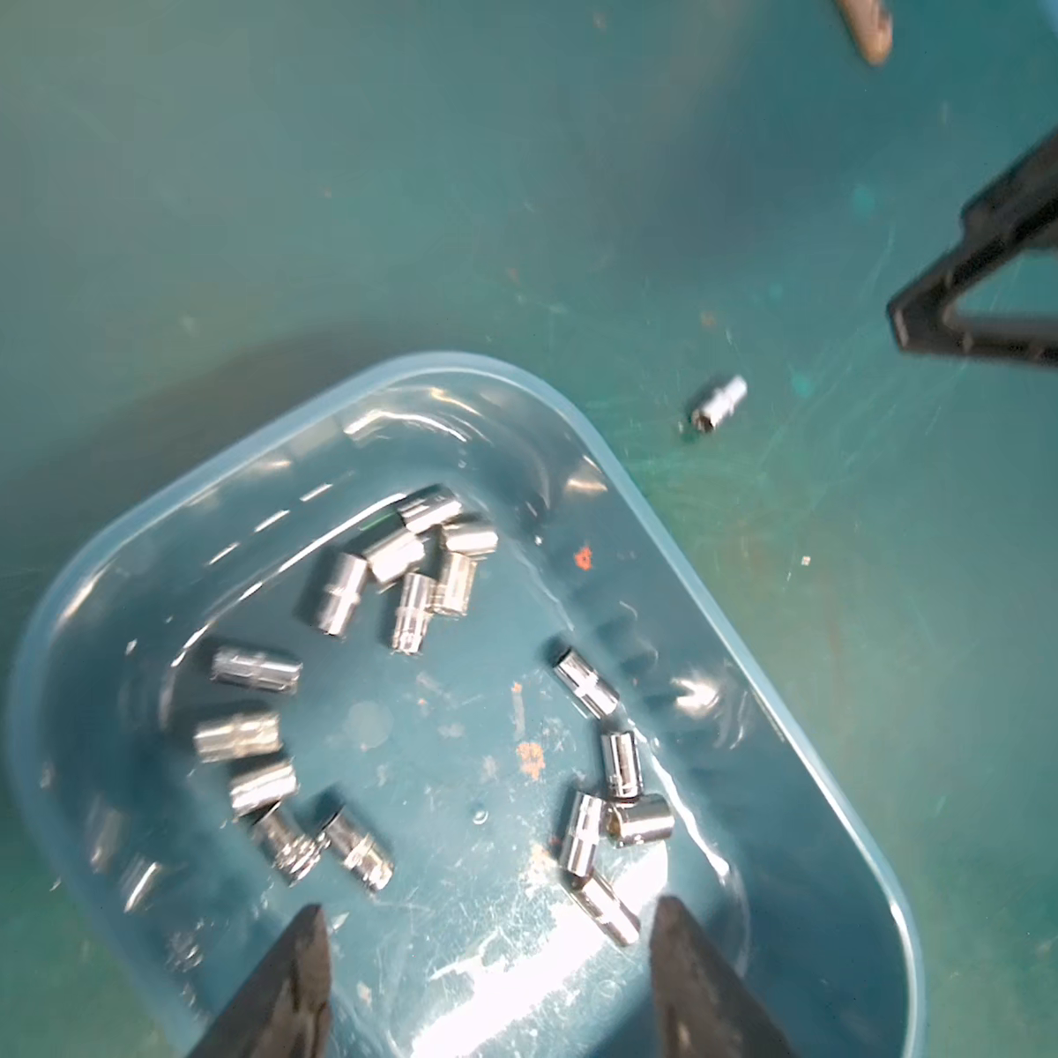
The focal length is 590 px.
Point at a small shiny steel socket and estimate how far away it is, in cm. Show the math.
Position in the image: (356, 846)
Edge pixels: (326, 822), (390, 879)
Size in the image = sqrt((390 - 326)^2 + (879 - 822)^2) = 86 px
Real size ≈ 2.7 cm
Depth = focal length * real size / size in the image = 590 * 2.7 / 86 = 18.5 cm
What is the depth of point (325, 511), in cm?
20.0
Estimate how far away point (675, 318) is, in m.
0.259
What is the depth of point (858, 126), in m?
0.308
